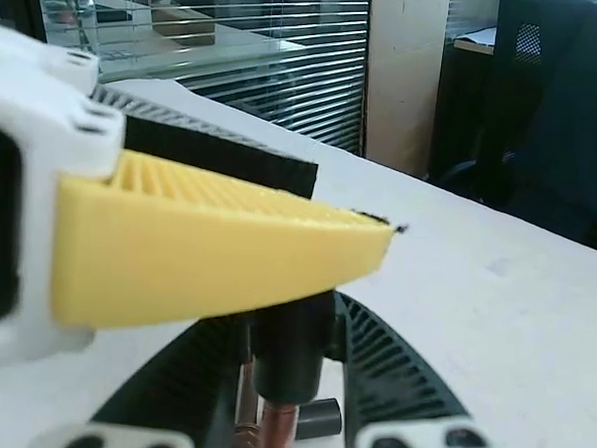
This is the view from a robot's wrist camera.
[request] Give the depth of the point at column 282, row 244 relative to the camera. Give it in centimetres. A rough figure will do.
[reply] 9 cm
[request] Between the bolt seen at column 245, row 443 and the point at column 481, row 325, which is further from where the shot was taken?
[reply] The point at column 481, row 325
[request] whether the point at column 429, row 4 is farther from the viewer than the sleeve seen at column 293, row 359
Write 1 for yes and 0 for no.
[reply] 1
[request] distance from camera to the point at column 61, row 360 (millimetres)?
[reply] 280 mm
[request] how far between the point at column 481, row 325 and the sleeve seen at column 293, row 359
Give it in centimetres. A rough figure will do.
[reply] 26 cm
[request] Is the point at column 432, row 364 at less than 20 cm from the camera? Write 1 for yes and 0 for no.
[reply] 0
